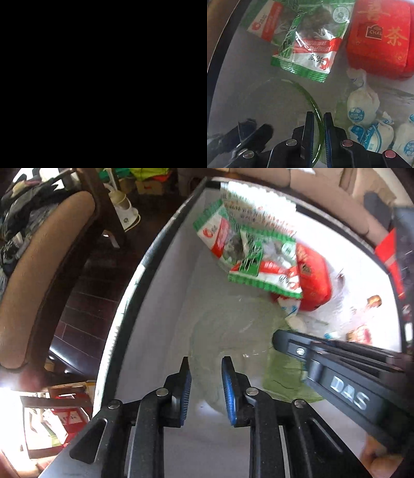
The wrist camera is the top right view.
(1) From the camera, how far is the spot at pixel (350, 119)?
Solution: 13.8 cm.
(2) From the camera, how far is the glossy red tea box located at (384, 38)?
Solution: 10.4 cm.
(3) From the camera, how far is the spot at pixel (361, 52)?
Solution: 11.4 cm.
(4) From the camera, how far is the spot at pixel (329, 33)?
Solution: 11.1 cm.
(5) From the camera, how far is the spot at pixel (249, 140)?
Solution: 11.2 cm.
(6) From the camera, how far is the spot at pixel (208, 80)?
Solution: 12.6 cm.
